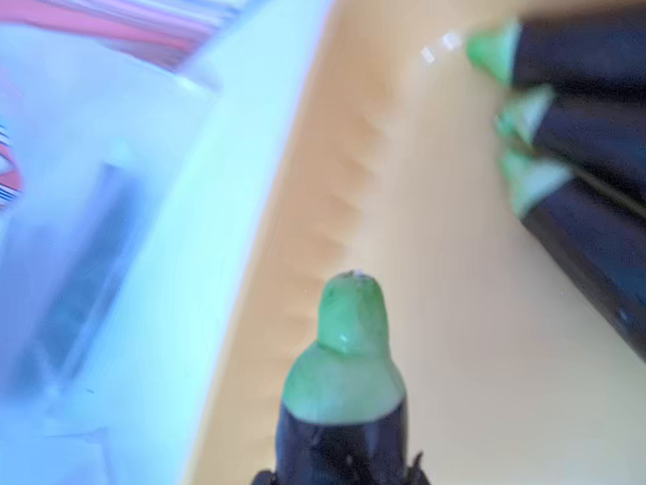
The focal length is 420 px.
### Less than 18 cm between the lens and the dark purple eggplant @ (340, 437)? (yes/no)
Yes.

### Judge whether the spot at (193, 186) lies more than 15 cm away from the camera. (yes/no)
Yes.

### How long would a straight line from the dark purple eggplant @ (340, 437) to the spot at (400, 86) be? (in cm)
About 21 cm.

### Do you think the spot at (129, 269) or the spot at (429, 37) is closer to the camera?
The spot at (429, 37).

